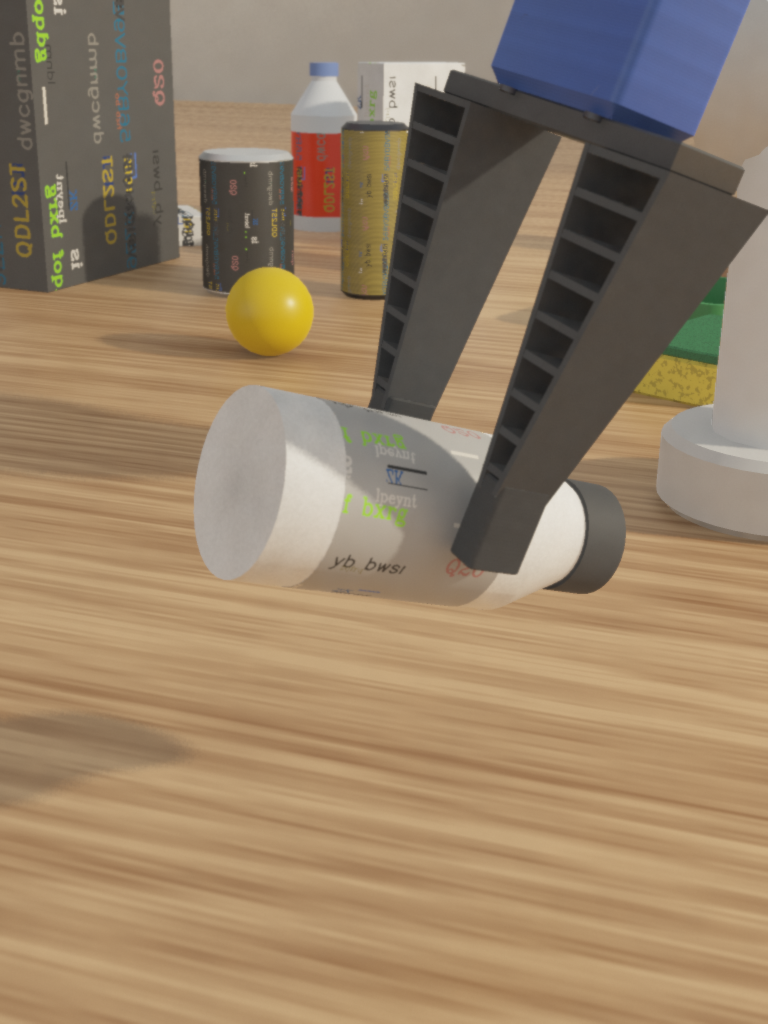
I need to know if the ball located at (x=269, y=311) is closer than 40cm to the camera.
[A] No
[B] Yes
A
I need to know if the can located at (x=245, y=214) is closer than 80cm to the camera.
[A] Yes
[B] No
B
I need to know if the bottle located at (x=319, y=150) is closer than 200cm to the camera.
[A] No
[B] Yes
B
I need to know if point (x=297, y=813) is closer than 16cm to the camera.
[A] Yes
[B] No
B
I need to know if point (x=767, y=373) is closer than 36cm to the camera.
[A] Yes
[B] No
B
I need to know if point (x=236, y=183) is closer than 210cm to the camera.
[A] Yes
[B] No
A
